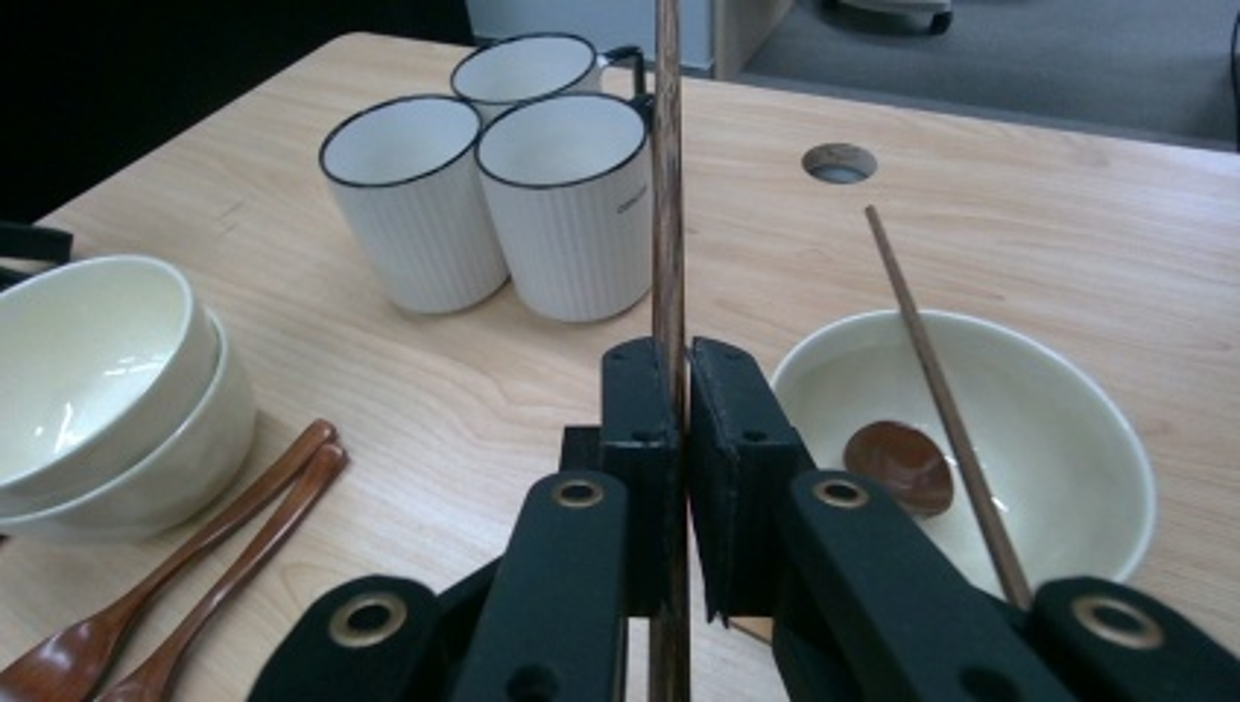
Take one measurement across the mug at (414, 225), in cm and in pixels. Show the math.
True size ≈ 12.2 cm
Edge pixels: (393, 99), (430, 312)
Apparent size = √((430 - 393)² + (312 - 99)²) = 216 px
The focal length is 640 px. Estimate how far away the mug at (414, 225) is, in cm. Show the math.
Depth = focal length × true size / apparent size = 640 × 12.2 / 216 = 36.1 cm
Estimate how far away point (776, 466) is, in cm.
7.5
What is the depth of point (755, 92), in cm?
50.7
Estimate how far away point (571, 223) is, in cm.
30.1
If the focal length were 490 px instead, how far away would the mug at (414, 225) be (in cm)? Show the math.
Depth = focal length × true size / apparent size = 490 × 12.2 / 216 = 27.7 cm
